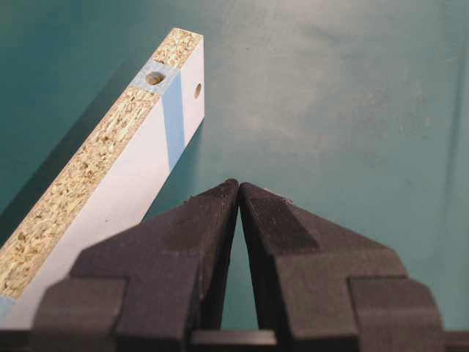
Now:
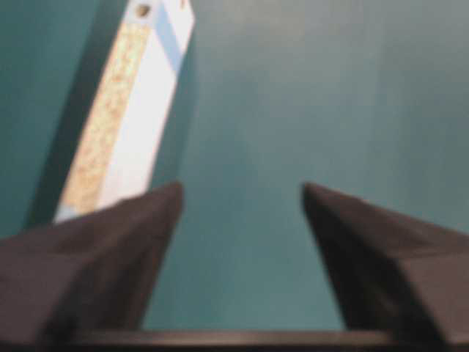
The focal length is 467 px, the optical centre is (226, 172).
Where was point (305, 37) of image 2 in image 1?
[323, 160]
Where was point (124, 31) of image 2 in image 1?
[128, 94]
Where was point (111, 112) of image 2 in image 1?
[85, 176]
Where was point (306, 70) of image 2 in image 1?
[322, 194]
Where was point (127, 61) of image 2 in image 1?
[123, 123]
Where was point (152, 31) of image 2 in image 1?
[159, 99]
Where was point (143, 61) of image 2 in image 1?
[141, 129]
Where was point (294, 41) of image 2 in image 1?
[311, 162]
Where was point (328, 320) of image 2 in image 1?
out of view
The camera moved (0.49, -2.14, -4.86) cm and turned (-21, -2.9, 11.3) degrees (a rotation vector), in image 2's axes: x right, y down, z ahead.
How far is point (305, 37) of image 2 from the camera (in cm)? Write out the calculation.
Same point in image 1: (323, 160)
Lens distortion: small
With the camera's turn undone = (323, 160) rotated by (21, 2.9, -11.3) degrees = (335, -46)
Parallax in y = -46 - 37 = -83 px
Pixels from centre = -46 - 172 = -218 px
Depth = (focal length × move down - pixels from centre × move ahead) / parallax = (467 × (-2.14) - (-218) × (-4.86)) / (-83) = (-999.38 - 1059.48) / (-83) = -2058.86 / (-83) = 24.8 cm
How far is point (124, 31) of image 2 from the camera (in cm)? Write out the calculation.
Same point in image 1: (128, 94)
Lens distortion: small
With the camera's turn undone = (128, 94) rotated by (21, 2.9, -11.3) degrees = (108, -77)
Parallax in y = -77 - 31 = -108 px
Pixels from centre = -77 - 172 = -249 px
Depth = (focal length × move down - pixels from centre × move ahead) / parallax = (467 × (-2.14) - (-249) × (-4.86)) / (-108) = (-999.38 - 1210.14) / (-108) = -2209.52 / (-108) = 20.5 cm
